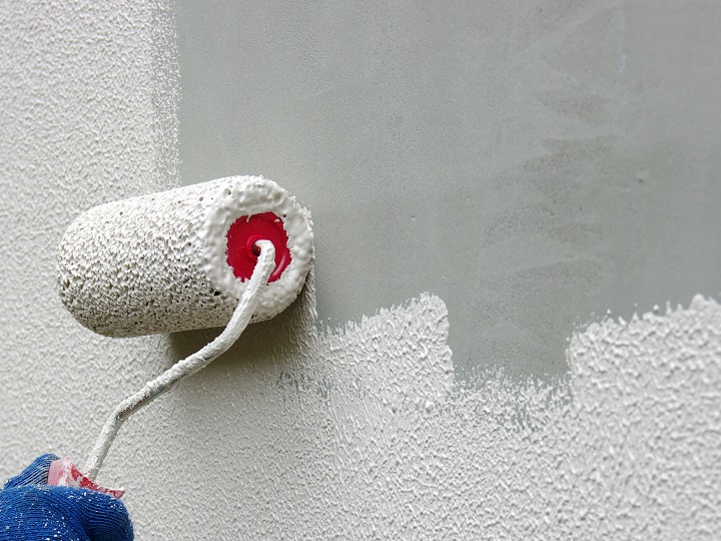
Give me the width of the metal roller rod, please.
0.4 inches
i need the depth for the paint roller
27.0 inches
Between the paint roller at (163, 292) and the metal roller rod at (189, 362), what's the distance?
1.5 inches
